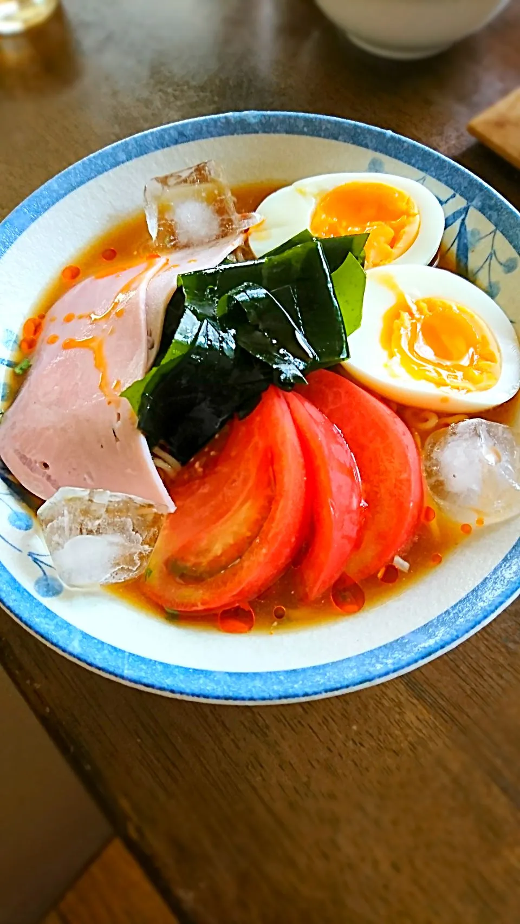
The photo places the red tomato slice seen at x=262, y=542 at a depth of 244 millimeters.
Of the soft-boiled egg seen at x=356, y=214 and the ice cube seen at x=99, y=535, the lower depth value goes to the ice cube.
Between the orange egg yolk seen at x=440, y=343 and the soft-boiled egg seen at x=356, y=214, the distance is 56 millimeters.
Between the white egg white seen at x=308, y=193 and the wakame seaweed seen at x=247, y=336, the one lying at greater depth is the white egg white.
Measured from the camera, the spot at pixel x=36, y=282 sits behind the spot at pixel x=98, y=572 by 56 millimeters.
The range from the camera to the orange egg yolk seen at x=440, y=343 is 280 millimeters.
In this image, the depth of the spot at pixel x=159, y=427 is roughly 258 millimeters.
A straight line from the spot at pixel x=36, y=282 to the wakame seaweed seen at x=247, y=336 would be 82 millimeters long.
